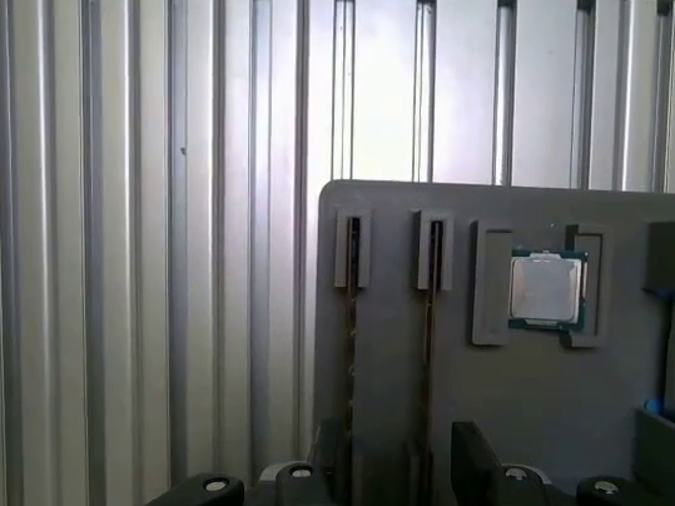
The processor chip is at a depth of 22.9 centimetres.
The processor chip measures 3.2 centimetres across.
